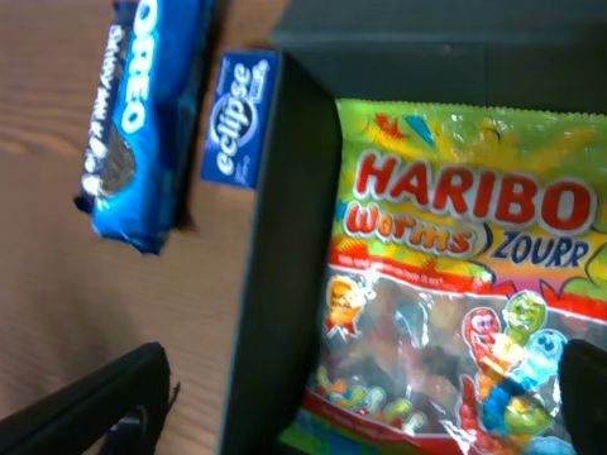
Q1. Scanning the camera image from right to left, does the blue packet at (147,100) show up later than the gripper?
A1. yes

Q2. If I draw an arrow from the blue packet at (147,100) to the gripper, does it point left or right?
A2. right

